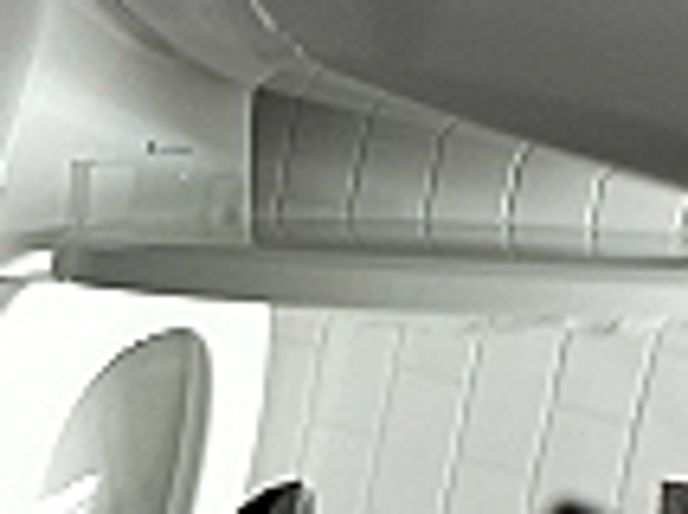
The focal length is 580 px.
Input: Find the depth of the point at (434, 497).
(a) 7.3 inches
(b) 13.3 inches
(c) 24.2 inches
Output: c
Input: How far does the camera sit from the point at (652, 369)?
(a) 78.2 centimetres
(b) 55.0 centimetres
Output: b
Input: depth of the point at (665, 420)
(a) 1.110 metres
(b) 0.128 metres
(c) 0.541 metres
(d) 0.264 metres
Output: c
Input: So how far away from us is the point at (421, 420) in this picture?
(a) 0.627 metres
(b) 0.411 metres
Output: a
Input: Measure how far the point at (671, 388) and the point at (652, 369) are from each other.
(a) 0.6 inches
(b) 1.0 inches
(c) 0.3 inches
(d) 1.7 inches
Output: b
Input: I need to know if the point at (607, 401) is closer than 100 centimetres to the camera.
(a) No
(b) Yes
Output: b
